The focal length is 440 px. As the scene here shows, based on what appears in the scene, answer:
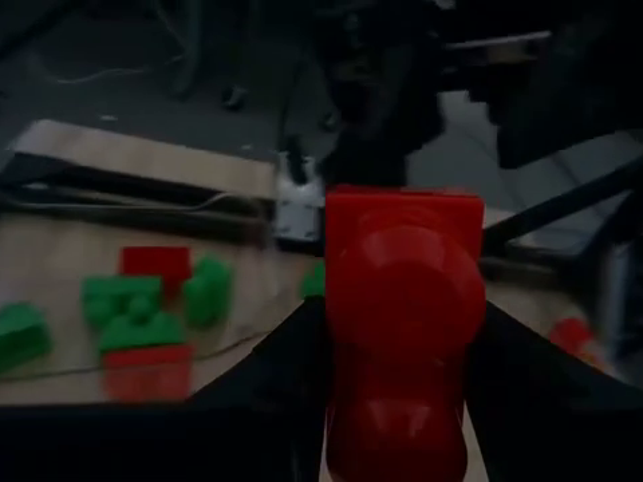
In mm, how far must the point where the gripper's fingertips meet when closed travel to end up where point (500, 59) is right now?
124

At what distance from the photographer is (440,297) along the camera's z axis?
2.86 inches

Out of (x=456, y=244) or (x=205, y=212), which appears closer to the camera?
(x=456, y=244)

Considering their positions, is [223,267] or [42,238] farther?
[42,238]

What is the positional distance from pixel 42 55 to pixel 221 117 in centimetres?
96.8

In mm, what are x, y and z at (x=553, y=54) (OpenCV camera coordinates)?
(67, -54, 118)

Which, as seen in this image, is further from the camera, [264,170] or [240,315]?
[264,170]

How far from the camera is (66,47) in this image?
2.506m

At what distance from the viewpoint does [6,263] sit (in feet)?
1.426

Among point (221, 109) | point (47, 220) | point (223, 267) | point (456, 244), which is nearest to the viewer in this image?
point (456, 244)

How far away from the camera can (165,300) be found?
423 mm

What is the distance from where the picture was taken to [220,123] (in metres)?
2.305

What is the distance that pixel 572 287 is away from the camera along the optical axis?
2.000 ft

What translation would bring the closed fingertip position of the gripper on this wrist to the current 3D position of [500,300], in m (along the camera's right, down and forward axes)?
(0.221, 0.060, 0.456)

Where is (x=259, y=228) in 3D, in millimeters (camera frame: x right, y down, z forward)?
(-74, -15, 535)

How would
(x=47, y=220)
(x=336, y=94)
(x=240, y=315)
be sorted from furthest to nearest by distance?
(x=47, y=220), (x=240, y=315), (x=336, y=94)

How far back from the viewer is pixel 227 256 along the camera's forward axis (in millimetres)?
508

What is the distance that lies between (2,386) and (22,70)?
240.8 centimetres

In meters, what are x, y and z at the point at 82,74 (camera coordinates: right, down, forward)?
(-1.220, -0.855, 2.332)

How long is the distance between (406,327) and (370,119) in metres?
0.089

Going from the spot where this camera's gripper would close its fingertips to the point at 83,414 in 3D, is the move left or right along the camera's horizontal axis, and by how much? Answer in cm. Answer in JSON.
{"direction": "left", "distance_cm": 4.0}

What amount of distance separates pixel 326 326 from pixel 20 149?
0.602 metres

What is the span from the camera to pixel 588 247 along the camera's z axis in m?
0.580

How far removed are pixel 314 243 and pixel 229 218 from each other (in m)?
0.105

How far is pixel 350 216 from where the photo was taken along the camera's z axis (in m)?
0.086

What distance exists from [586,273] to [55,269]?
655mm

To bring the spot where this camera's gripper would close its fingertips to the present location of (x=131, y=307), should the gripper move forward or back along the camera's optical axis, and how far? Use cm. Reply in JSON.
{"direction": "forward", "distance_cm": 28.5}
